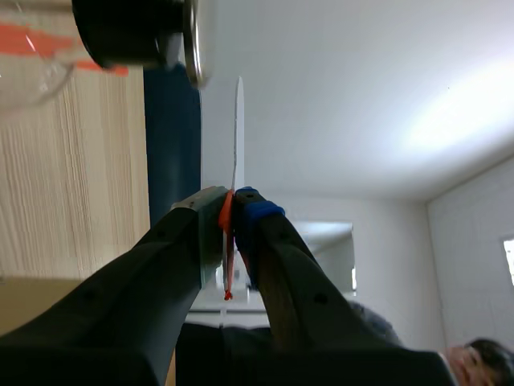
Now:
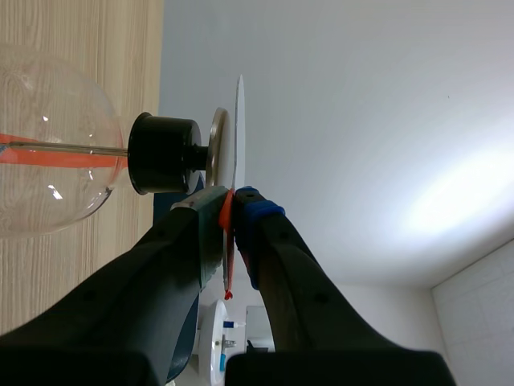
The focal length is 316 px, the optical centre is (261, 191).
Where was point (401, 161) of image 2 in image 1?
[411, 70]
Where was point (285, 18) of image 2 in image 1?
out of view
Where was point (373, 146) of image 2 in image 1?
[383, 53]
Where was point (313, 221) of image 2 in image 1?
[314, 137]
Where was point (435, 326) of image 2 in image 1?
[426, 237]
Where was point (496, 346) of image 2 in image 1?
[480, 254]
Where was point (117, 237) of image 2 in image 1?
[106, 146]
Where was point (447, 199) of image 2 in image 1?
[455, 112]
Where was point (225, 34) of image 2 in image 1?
out of view
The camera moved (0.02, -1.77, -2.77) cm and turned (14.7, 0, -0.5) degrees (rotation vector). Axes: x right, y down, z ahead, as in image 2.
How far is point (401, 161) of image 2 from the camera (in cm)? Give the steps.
Match in image 1: (411, 70)
Lens distortion: small
Without the rotation = (411, 70) rotated by (-14.7, 0, 0.5) degrees = (403, 158)
Disparity in y = 158 - 161 = -3 px, too small to triangulate
Estimated depth ~ 140.7 cm
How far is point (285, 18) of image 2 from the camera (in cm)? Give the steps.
Match in image 1: out of view, so can't triangulate
Estimated depth ~ 90.8 cm
